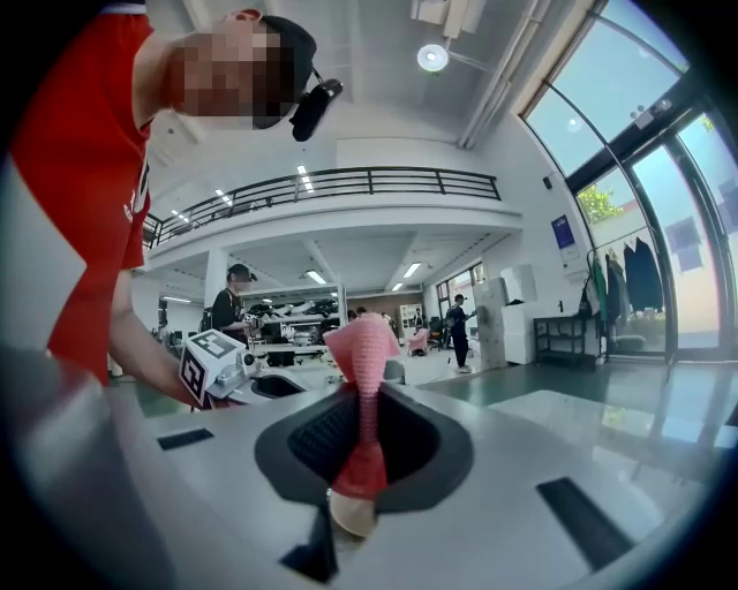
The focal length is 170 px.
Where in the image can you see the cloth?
[361, 347]

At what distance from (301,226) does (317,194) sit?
89.6 centimetres

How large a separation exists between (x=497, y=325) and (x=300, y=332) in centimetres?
363.1

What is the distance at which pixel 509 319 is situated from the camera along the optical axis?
2.650 meters

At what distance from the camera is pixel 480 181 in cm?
294.8

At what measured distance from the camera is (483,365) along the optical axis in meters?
3.451

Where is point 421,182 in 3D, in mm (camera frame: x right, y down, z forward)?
(927, -2131, 2856)

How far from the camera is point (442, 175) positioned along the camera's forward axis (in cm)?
292.5

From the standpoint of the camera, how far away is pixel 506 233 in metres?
2.956

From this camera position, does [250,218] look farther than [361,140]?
No

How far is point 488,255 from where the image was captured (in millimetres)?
3701

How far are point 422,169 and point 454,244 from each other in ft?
6.354

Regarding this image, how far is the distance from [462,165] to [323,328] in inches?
176.14

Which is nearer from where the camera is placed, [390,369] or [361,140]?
[390,369]

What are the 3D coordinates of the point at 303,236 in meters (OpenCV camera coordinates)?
(-1.046, -0.910, 2.486)

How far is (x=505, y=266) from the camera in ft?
10.408

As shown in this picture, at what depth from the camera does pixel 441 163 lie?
3.086 metres
